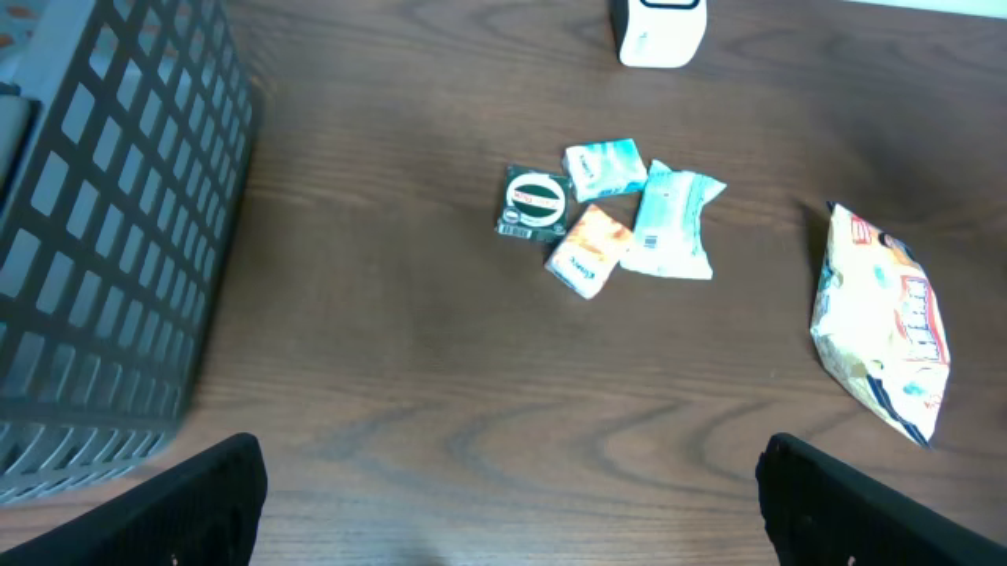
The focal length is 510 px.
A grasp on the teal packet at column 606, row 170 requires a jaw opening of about 2 in.
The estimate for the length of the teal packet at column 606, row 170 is 3 in.
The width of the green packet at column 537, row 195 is 2 in.
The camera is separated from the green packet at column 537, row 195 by 19 in.
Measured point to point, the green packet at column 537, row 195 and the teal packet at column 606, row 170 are 3 in apart.
